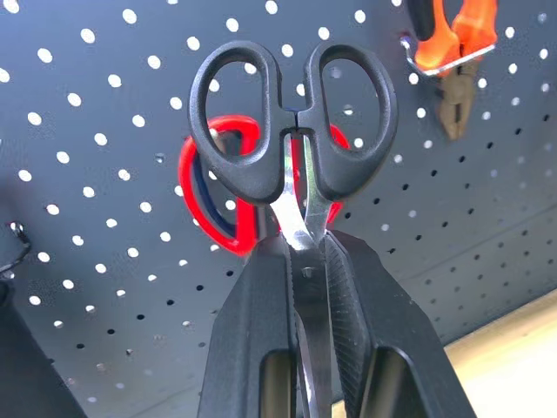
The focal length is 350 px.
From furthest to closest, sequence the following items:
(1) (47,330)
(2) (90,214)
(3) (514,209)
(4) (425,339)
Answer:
(3) (514,209) > (1) (47,330) > (2) (90,214) > (4) (425,339)

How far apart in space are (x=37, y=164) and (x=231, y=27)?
0.13 meters

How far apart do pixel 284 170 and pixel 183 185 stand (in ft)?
0.36

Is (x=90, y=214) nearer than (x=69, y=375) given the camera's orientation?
Yes

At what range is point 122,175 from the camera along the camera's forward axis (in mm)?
195

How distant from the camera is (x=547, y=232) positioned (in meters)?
0.30

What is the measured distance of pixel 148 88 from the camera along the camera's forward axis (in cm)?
17.9

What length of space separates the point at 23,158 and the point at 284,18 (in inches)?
6.18

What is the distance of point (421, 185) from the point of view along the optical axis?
0.791 ft

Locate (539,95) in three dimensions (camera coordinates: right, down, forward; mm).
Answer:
(179, -79, 233)

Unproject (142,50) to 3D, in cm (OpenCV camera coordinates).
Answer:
(-6.8, -8.1, 17.1)

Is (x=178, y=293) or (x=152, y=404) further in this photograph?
(x=152, y=404)

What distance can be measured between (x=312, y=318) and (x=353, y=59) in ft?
0.25

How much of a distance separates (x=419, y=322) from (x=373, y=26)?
0.591 feet

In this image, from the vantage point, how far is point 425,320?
0.07 m

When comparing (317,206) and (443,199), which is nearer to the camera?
(317,206)

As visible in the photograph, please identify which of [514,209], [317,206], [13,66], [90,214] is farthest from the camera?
[514,209]

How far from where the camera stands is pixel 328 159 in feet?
0.30

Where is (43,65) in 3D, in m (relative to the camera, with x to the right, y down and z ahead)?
(-0.115, -0.071, 0.166)

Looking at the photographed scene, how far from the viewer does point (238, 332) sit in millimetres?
61

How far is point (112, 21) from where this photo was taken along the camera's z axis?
16.4cm

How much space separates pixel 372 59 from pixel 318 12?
0.342 ft

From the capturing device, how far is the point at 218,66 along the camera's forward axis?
98mm
